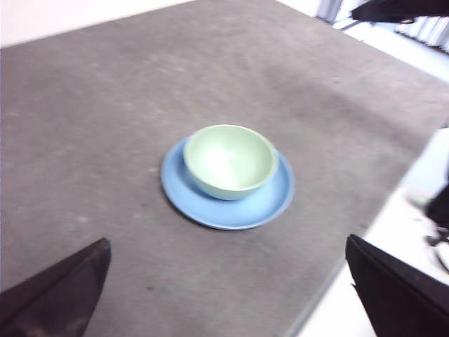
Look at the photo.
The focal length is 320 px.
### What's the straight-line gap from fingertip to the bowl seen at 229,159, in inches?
Approx. 16.0 in

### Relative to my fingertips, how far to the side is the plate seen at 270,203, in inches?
Right by 2.4 in

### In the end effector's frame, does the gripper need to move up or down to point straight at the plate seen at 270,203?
Down

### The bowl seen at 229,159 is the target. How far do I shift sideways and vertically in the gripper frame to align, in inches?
Left by 0.1 in, then down by 3.9 in

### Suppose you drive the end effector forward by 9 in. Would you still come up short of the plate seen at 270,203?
Yes

